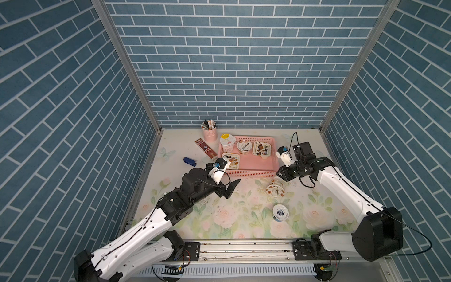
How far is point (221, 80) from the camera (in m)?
0.980
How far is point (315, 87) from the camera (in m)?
1.024
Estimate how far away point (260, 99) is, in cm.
108.3
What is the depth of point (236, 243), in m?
0.785
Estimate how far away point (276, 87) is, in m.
1.023
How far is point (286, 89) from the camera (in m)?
1.032
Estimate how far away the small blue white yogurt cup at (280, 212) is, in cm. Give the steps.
Edge pixels: (280, 203), (280, 221)
Real size ≈ 8.0 cm
Size in pixels = 221 - 203 = 18 px
Focal length ≈ 170 px
Depth = focal length · real size / size in pixels = 170 · 8.0 / 18 = 75.6 cm
